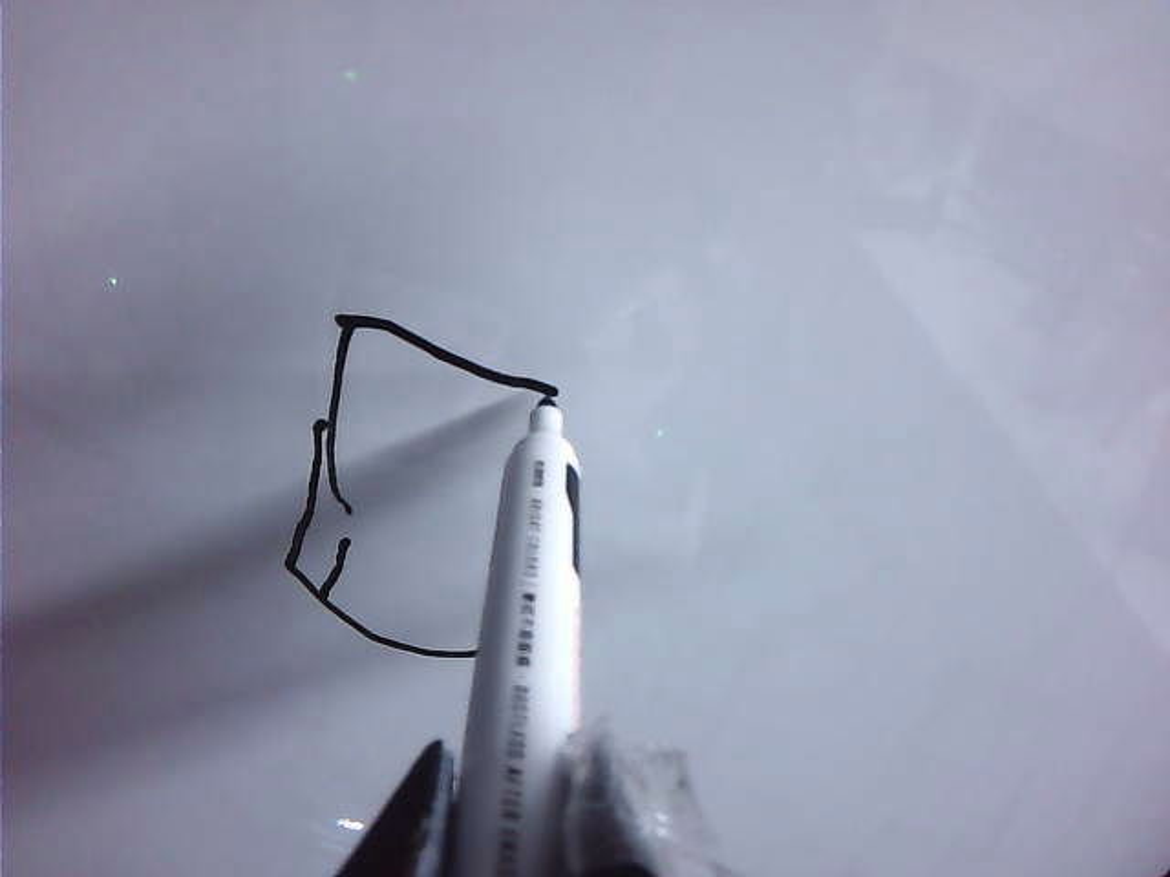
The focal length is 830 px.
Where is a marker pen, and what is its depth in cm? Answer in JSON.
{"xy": [525, 686], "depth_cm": 11.1}
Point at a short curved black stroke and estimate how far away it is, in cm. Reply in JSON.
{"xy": [351, 320], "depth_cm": 19.6}
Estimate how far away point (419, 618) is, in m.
0.236
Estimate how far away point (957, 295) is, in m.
0.180
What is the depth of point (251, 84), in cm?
17.5
